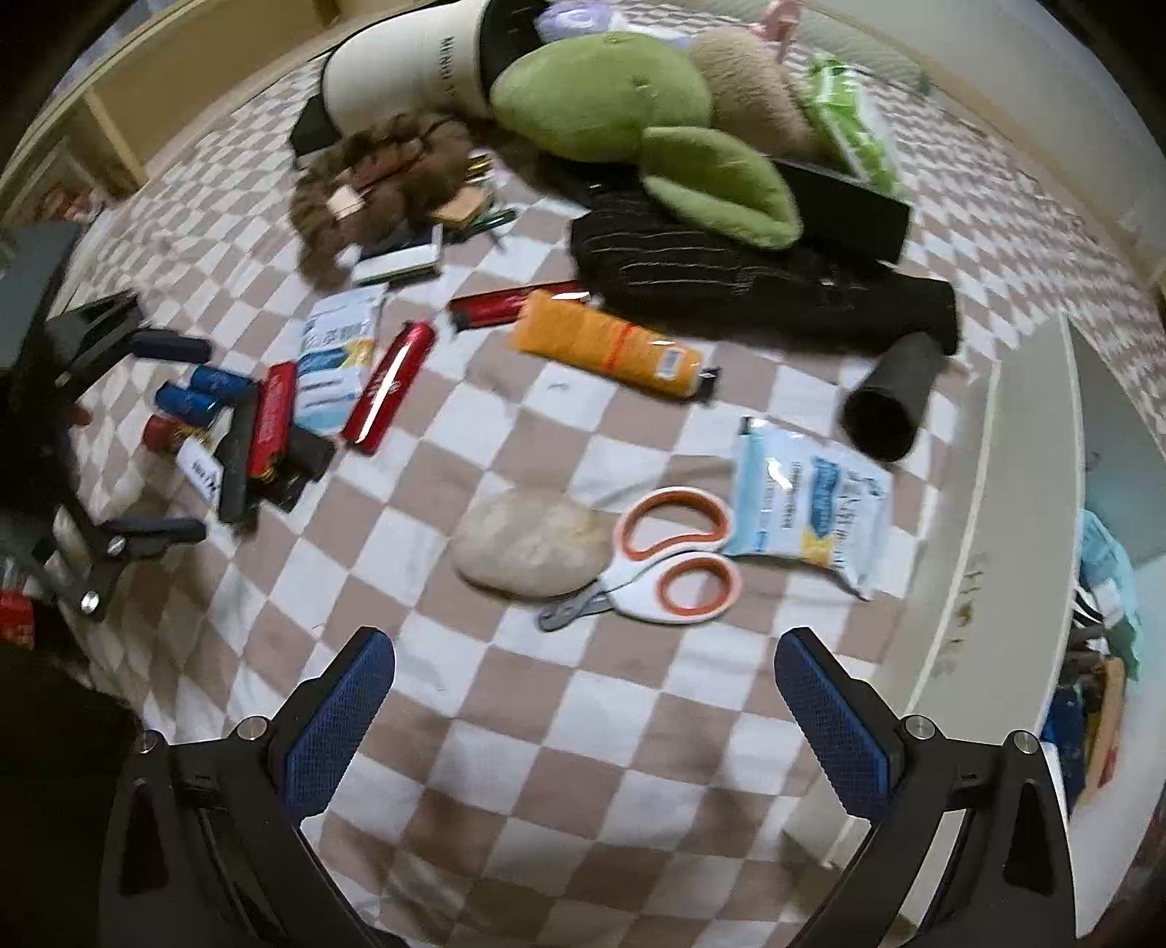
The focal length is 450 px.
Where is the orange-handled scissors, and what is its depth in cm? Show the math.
Position in the image: (638, 580)
Endpoints: (634, 504), (640, 618)
Apparent span = √((640 − 634)² + (618 − 504)²) = 114 px
Real span ≈ 5.1 cm
Depth = focal length × real span / apparent span = 450 × 5.1 / 114 = 20.1 cm
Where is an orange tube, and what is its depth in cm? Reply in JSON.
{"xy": [565, 330], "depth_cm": 22.4}
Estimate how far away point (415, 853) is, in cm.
14.8
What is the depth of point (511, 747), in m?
0.173
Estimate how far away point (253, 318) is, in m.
0.245
